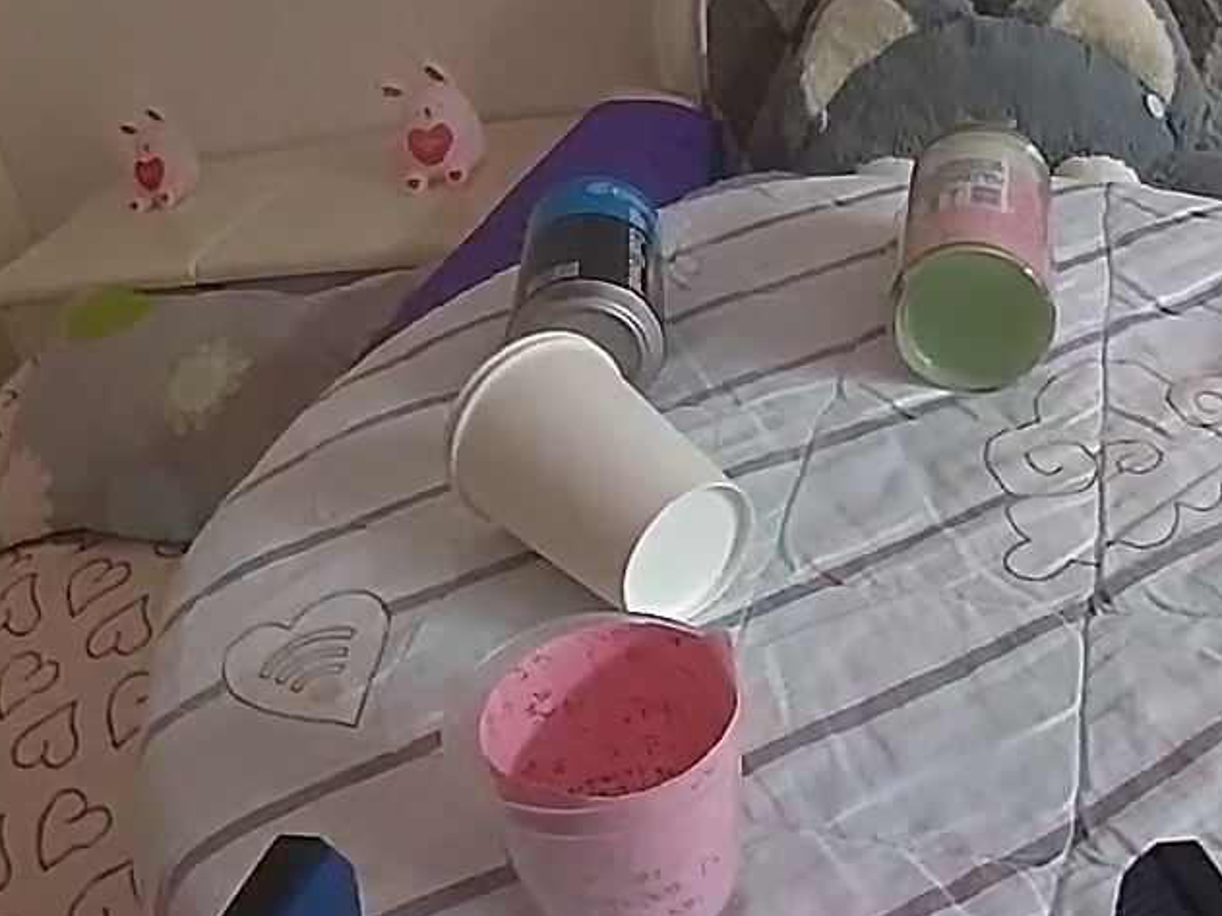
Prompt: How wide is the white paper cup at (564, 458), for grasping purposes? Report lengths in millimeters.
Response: The white paper cup at (564, 458): about 58 mm.

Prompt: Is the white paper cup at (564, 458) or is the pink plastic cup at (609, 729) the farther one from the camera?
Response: Probably the white paper cup.

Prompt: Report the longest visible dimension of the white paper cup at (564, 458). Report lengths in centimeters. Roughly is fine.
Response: It measures roughly 11 cm.

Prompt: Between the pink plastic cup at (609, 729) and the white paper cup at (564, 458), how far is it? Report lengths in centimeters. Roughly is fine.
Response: The distance is about 12 cm.

